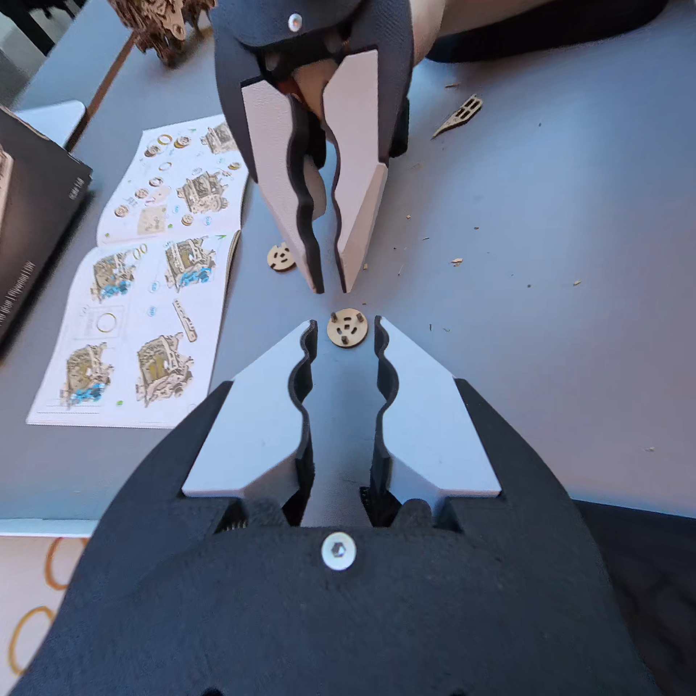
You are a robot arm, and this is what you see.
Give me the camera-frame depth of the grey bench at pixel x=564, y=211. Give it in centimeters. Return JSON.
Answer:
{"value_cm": 18.1}
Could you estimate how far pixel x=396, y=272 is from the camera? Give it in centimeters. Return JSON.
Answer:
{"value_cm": 19.1}
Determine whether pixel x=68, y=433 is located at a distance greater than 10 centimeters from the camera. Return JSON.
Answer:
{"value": true}
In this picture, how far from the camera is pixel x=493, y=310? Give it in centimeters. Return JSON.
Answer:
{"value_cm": 16.9}
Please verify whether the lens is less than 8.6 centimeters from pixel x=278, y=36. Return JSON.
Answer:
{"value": false}
